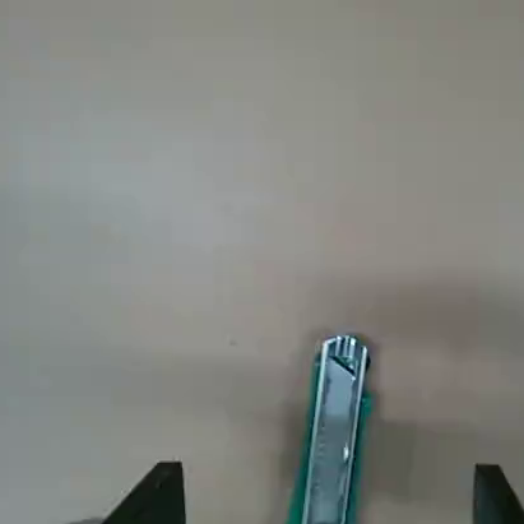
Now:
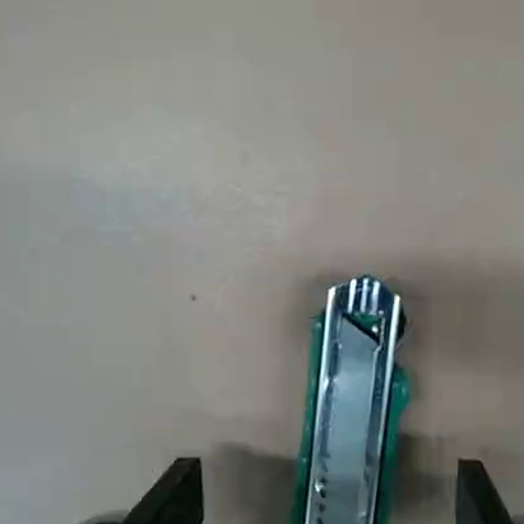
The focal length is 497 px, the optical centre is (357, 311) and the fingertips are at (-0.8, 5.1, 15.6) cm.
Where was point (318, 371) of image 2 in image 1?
[315, 394]
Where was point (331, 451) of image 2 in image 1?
[324, 439]
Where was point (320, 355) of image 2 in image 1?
[317, 384]
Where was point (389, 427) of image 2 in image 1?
[360, 428]
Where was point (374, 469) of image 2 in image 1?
[350, 454]
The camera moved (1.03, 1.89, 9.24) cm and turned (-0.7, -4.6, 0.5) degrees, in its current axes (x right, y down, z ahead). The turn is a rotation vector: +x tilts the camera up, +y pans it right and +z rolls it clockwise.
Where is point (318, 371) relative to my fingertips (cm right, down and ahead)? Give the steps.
In image 1: (315, 394)
Lens distortion: small
Corrected for the turn = (315, 394) rotated by (0.7, 4.6, -0.5) degrees = (356, 388)
Disparity in x = 356 - 318 = 38 px
Pixels from centre = 356 - 357 = -1 px
Depth = (focal length * move right - pixels from centre * move ahead) / disparity = (497 * 1.03 - (-1) * 9.24) / 38 = (511.91 - (-9.24)) / 38 = 521.15 / 38 = 13.7 cm
Right of the camera = (x - centre x) * depth / focal length = (318 - 357) * 13.7 / 497 = -1.1 cm
Down from the camera = (y - centre y) * depth / focal length = (371 - 311) * 13.7 / 497 = 1.7 cm
From the fingertips = (right, down, depth) - fingertips = (-1.1, 1.7, 13.7) - (-0.8, 5.1, 15.6) = (-0.3, -3.4, -1.9) cm
Between the fingers? no
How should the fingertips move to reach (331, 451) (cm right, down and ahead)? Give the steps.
In image 1: (324, 439)
Lens distortion: small
Corrected for the turn = (324, 439) rotated by (0.7, 4.6, -0.5) degrees = (365, 432)
Disparity in x = 365 - 331 = 34 px
Pixels from centre = 365 - 357 = 8 px
Depth = (focal length * move right - pixels from centre * move ahead) / disparity = (497 * 1.03 - 8 * 9.24) / 34 = (511.91 - 73.92) / 34 = 437.99 / 34 = 12.9 cm
Right of the camera = (x - centre x) * depth / focal length = (331 - 357) * 12.9 / 497 = -0.7 cm
Down from the camera = (y - centre y) * depth / focal length = (451 - 311) * 12.9 / 497 = 3.6 cm
From the fingertips = (right, down, depth) - fingertips = (-0.7, 3.6, 12.9) - (-0.8, 5.1, 15.6) = (0.1, -1.5, -2.7) cm
Between the fingers? maybe
